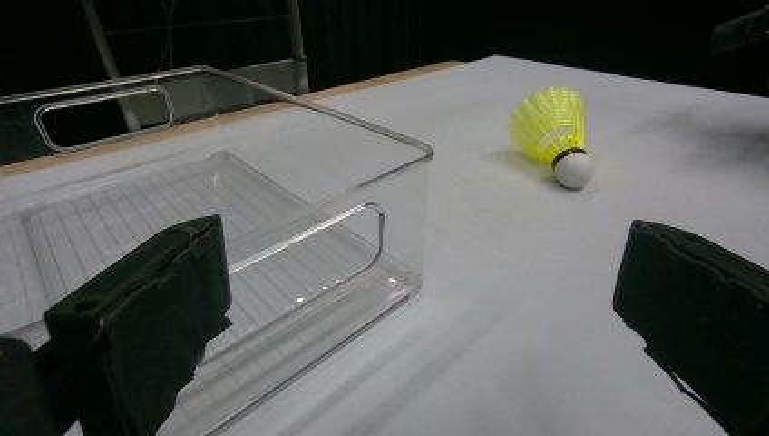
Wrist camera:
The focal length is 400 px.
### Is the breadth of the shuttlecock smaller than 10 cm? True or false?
true

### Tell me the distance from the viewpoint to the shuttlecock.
31.3 cm

